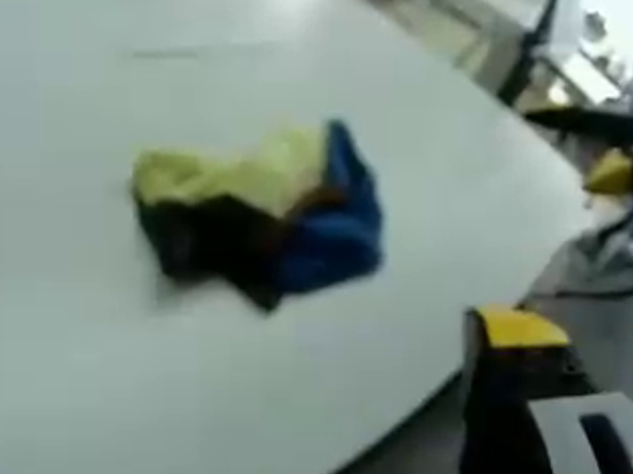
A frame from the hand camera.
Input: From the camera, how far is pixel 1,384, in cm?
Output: 23.3 cm or so.
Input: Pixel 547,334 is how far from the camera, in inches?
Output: About 3.9 in.
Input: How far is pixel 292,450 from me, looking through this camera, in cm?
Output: 29.8 cm.
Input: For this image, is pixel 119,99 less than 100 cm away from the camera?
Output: yes
